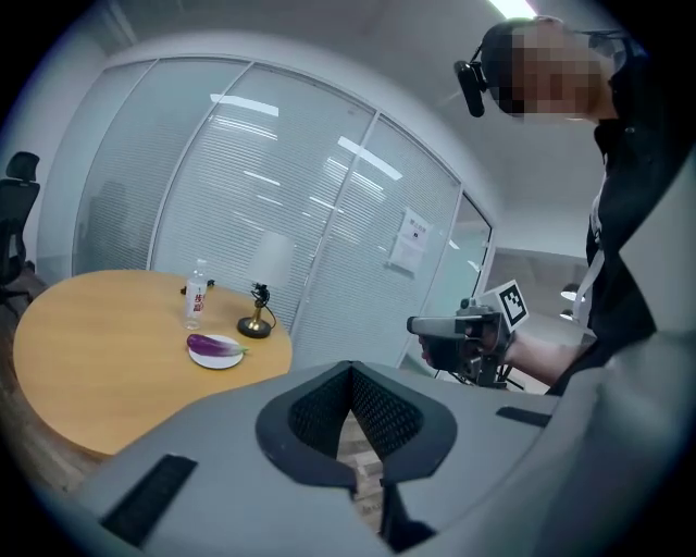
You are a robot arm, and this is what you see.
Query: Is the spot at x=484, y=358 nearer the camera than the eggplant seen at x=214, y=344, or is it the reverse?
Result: The spot at x=484, y=358
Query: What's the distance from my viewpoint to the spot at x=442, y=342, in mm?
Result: Roughly 216mm
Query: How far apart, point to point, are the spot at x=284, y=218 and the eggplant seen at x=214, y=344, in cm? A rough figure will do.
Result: Roughly 81cm
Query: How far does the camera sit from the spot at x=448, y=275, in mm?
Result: Roughly 1594mm
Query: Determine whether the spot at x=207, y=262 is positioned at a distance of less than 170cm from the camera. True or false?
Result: True
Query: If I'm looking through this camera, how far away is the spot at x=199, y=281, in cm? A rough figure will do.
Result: Roughly 41cm
